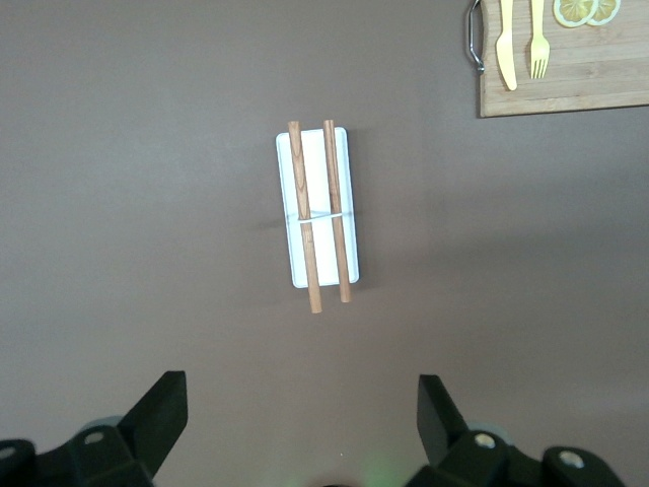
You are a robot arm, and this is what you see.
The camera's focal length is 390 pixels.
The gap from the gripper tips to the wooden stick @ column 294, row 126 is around 14.6 in.
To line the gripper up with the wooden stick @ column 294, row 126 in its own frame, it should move 1.2 in left and 7.1 in up.
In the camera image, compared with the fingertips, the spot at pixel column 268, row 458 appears lower.
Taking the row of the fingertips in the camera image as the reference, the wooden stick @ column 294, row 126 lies above it.
